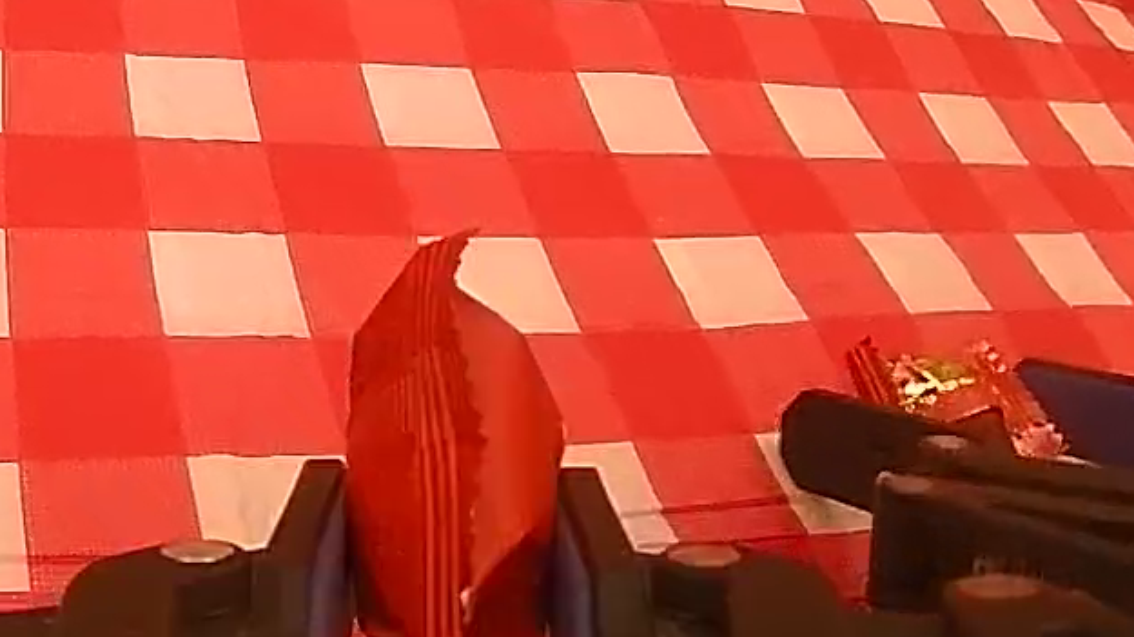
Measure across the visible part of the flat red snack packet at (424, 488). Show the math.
Actual span ~ 2.1 cm
Endpoints: (345, 490), (558, 487)
Span in pixels = sqrt((558 - 345)**2 + (490 - 487)**2) = 213 px
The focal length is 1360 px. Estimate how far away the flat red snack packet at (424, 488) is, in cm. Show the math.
Depth = focal length * actual span / span in pixels = 1360 * 2.1 / 213 = 13.4 cm
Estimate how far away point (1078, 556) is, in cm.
15.3
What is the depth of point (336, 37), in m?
0.317
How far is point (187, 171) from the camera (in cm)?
27.1
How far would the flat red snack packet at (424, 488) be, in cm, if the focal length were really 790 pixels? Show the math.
Depth = focal length * actual span / span in pixels = 790 * 2.1 / 213 = 7.8 cm
